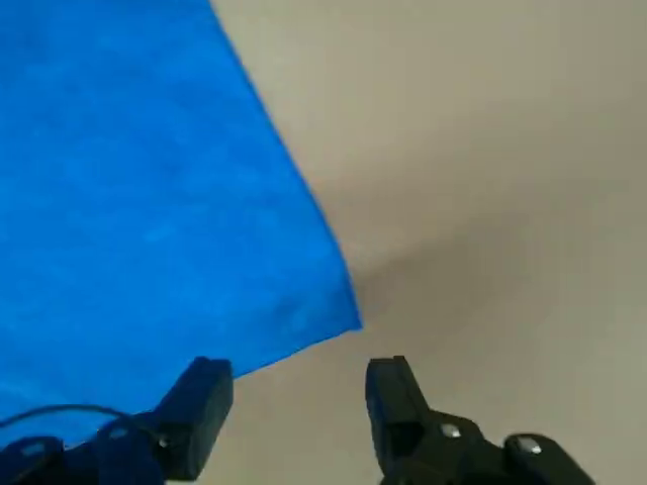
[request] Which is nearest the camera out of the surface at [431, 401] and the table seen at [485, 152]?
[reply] The table seen at [485, 152] is in front.
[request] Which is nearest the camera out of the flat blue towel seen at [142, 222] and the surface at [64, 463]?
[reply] The surface at [64, 463] is in front.
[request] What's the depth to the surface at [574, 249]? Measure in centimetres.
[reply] I'd say 27.4 cm.
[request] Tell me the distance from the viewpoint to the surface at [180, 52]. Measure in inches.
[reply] Roughly 9.1 in from the viewpoint.
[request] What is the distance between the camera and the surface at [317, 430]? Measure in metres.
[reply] It's 0.311 m away.
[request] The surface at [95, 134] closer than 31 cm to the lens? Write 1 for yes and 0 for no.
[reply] 1
